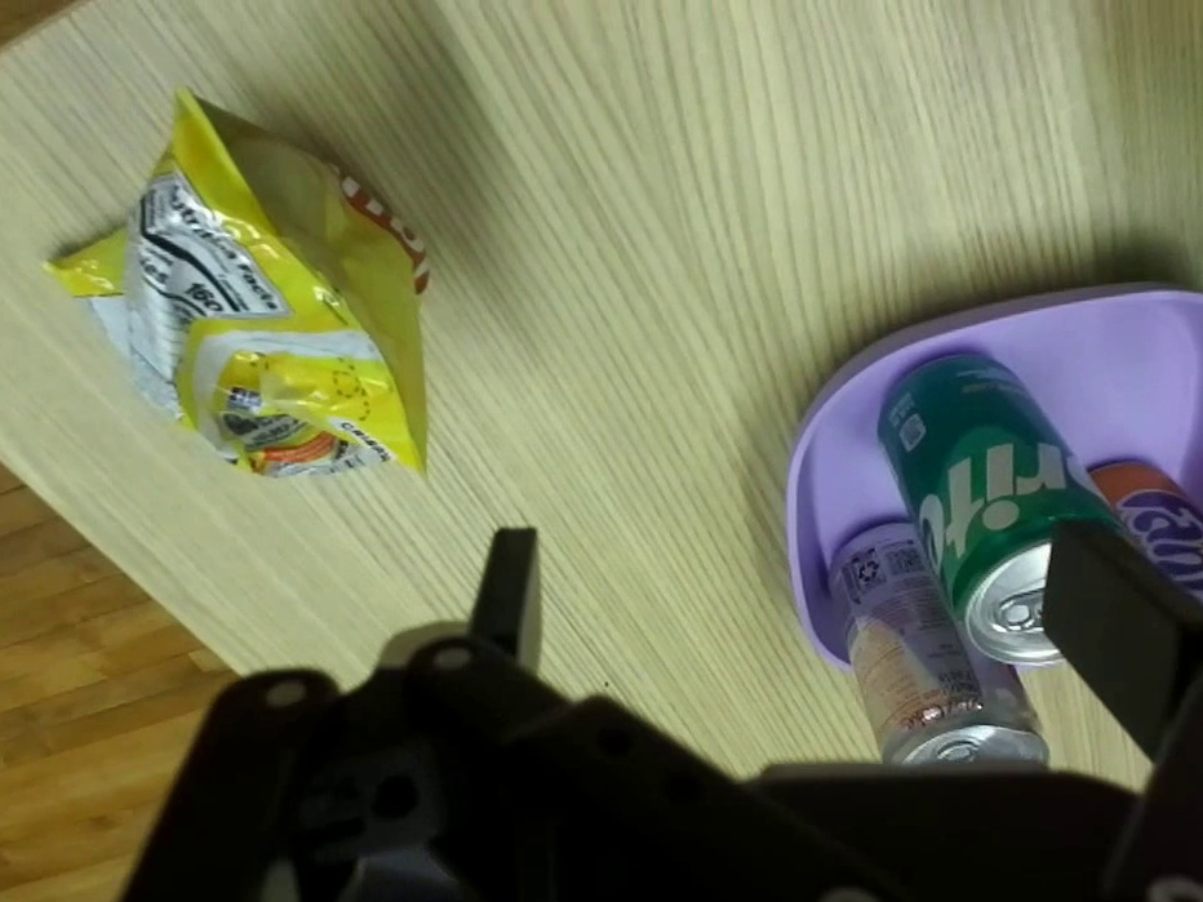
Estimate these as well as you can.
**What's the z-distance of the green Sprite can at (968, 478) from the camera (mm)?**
306 millimeters.

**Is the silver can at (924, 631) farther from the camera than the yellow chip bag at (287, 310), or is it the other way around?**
The silver can.

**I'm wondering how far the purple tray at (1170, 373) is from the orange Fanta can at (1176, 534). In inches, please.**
2.4 inches.

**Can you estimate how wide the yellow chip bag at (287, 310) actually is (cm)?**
9.7 centimeters.

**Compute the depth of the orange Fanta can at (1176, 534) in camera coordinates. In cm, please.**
34.9 centimeters.

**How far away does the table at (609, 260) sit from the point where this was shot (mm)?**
327 millimeters.

